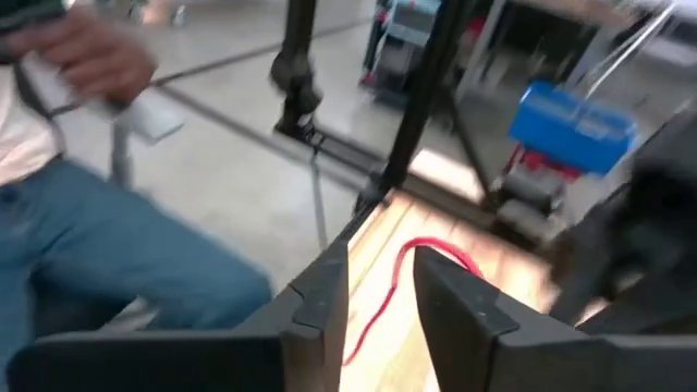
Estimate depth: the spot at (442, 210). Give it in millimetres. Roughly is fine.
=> It's about 662 millimeters away.
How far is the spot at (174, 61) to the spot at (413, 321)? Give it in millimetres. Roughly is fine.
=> Around 2721 millimeters.
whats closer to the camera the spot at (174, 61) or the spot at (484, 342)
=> Should be the spot at (484, 342).
